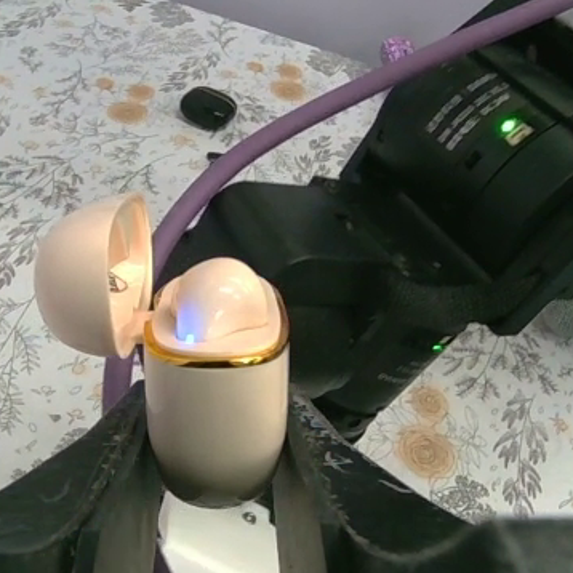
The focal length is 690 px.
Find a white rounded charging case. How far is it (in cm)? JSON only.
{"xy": [210, 332], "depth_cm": 9.9}
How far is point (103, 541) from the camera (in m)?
0.079
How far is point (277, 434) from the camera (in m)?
0.106
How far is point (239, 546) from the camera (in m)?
0.260
